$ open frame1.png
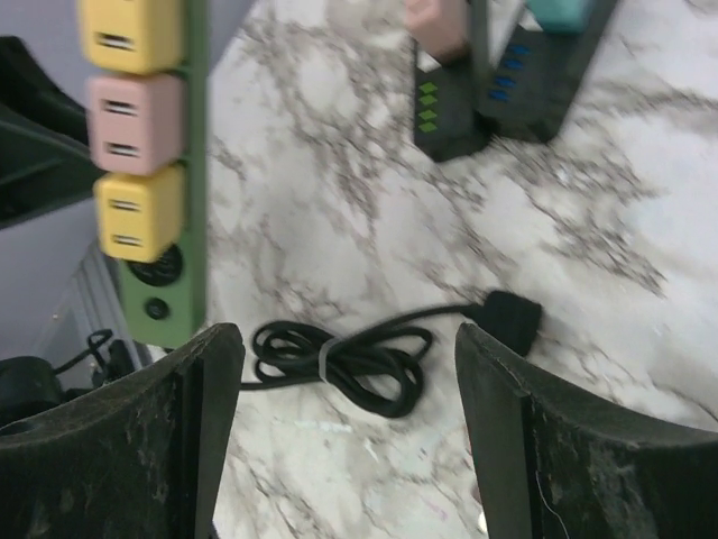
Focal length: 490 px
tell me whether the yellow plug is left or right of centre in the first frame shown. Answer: Left
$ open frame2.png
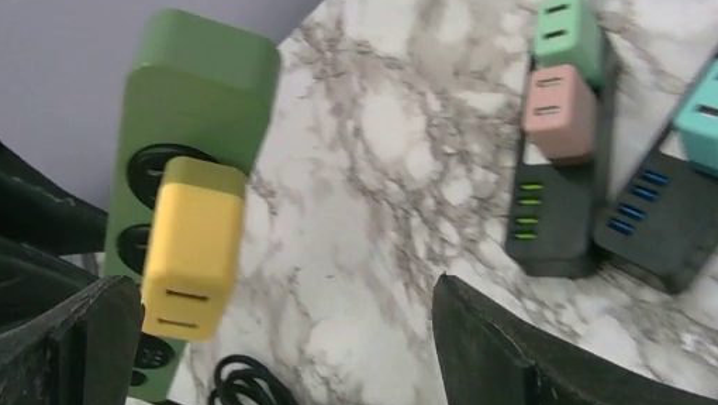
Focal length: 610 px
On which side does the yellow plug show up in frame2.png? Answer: Left
